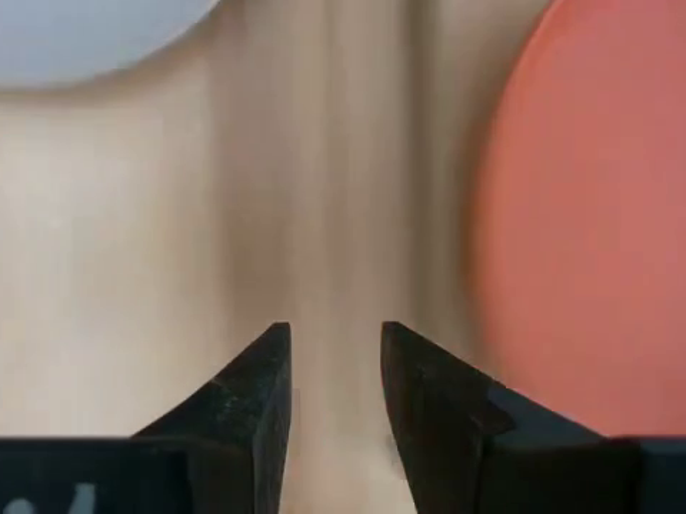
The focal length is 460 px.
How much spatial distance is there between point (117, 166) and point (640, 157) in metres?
0.19

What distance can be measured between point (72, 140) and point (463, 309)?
17.3 centimetres

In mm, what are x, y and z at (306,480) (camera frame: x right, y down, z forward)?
(-16, 98, 202)

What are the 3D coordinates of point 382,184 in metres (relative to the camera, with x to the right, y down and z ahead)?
(0.016, -0.030, 0.194)

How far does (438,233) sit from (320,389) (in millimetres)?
84

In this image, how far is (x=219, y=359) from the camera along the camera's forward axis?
0.18 metres

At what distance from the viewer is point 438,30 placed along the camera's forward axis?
0.19 m

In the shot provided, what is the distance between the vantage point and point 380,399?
8.17 inches

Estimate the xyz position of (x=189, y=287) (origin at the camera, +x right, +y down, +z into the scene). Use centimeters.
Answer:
(-6.0, 1.2, 17.6)

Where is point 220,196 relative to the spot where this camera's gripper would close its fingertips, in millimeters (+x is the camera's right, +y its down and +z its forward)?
(-48, -42, 66)

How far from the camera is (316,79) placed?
0.592 ft

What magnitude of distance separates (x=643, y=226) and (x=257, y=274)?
0.488 feet

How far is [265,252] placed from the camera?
0.18 metres

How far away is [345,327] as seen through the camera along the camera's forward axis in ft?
0.65

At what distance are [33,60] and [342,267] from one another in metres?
0.14

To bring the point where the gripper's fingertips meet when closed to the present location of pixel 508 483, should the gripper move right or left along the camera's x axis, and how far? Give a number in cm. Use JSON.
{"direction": "right", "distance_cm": 1.8}

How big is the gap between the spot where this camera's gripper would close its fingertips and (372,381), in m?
0.10

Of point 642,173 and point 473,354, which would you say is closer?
point 642,173

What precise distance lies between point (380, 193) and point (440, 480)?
136 millimetres

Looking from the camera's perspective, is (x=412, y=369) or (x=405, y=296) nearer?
(x=412, y=369)

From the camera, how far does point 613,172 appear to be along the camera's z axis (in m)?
0.18

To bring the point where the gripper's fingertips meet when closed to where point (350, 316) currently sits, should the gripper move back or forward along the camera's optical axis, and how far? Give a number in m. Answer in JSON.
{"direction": "forward", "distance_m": 0.089}

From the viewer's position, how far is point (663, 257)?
190 millimetres

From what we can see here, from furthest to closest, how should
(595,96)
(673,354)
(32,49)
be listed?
1. (673,354)
2. (595,96)
3. (32,49)

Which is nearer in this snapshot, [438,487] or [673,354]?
[438,487]

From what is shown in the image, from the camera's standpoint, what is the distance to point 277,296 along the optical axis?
0.615 ft

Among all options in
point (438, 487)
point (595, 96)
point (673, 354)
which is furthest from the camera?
point (673, 354)
